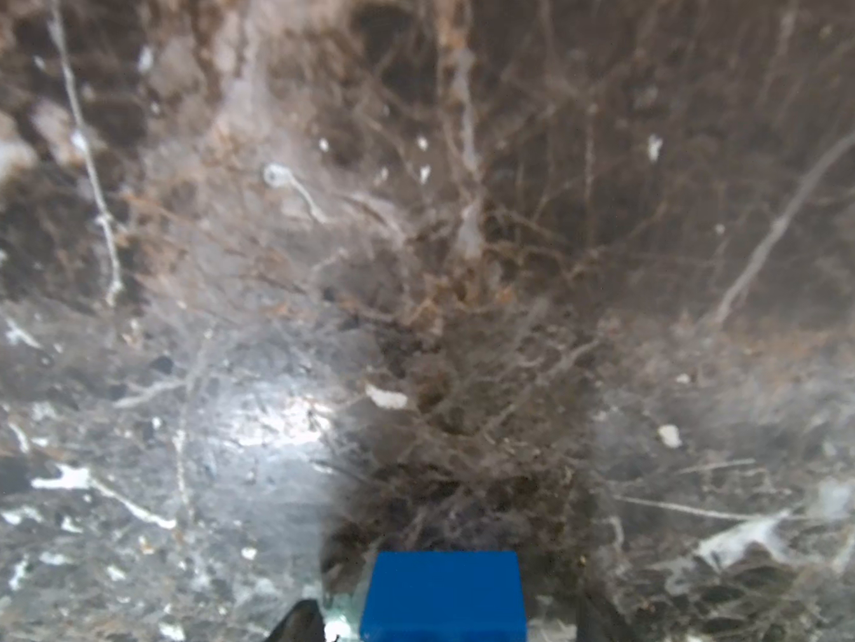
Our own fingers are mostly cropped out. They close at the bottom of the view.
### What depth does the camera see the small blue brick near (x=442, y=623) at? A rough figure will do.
About 8 centimetres.

